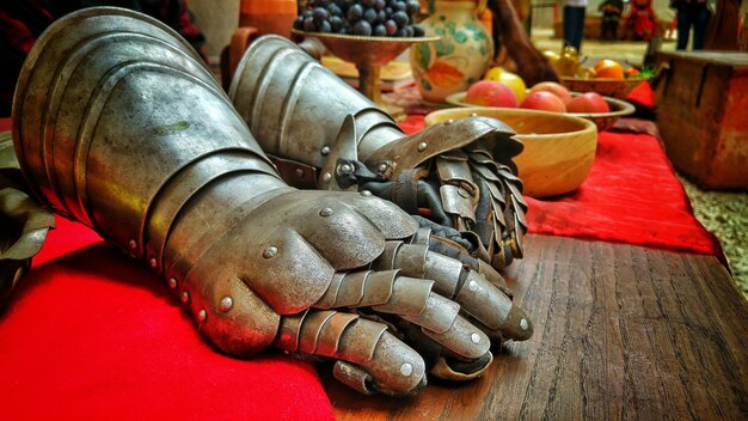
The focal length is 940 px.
Compare the depth of the apple at [491, 95] and the armored glove at [239, 213]. Which is farther? Answer: The apple is further.
Report the longest visible dimension of the wooden bowl at [590, 116]. Answer in inches. Answer: I make the wooden bowl at [590, 116] about 9.4 inches.
How far is it from the apple at [491, 95] over to the armored glove at [239, 213] in inches? Answer: Just about 22.9 inches.
